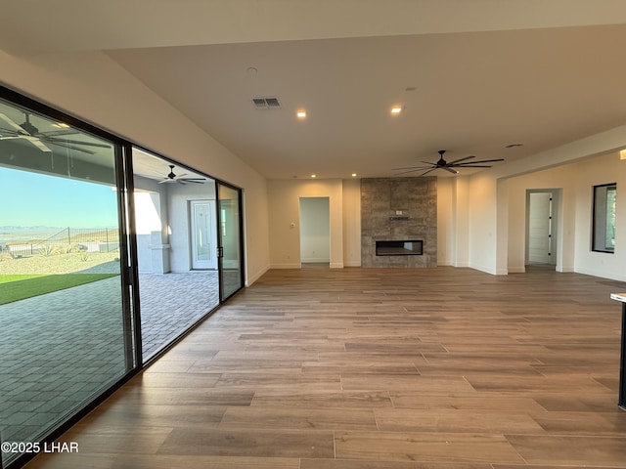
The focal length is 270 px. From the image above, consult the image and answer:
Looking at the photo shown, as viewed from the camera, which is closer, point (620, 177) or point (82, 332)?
point (82, 332)

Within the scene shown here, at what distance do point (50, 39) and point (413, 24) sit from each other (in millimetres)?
2018

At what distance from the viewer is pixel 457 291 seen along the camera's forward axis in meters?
5.51

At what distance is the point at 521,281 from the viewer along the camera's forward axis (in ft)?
20.6

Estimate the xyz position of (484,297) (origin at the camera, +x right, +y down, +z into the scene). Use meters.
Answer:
(3.23, 1.19, 5.04)

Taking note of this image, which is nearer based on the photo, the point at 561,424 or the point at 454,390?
the point at 561,424

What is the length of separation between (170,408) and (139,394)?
1.37ft

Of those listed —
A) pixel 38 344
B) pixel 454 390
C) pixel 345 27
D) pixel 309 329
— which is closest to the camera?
pixel 345 27

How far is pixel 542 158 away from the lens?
218 inches

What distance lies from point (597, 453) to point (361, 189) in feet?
24.7

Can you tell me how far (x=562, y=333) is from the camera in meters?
3.35

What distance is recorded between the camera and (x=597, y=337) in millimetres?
3223

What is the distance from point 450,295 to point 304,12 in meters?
5.25

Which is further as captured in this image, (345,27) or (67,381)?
(67,381)

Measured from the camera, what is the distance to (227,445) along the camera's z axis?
1725mm

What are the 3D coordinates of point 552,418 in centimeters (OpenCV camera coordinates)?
(171, 132, 191)

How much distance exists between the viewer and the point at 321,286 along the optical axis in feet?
20.0

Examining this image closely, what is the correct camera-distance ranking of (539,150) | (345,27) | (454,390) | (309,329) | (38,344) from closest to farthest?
(345,27) → (38,344) → (454,390) → (309,329) → (539,150)

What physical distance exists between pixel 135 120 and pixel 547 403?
4262mm

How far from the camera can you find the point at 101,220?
7.47ft

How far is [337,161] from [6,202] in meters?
5.40

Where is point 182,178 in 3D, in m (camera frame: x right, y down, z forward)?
(-3.57, -1.54, 7.32)

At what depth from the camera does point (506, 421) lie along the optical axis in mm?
1888
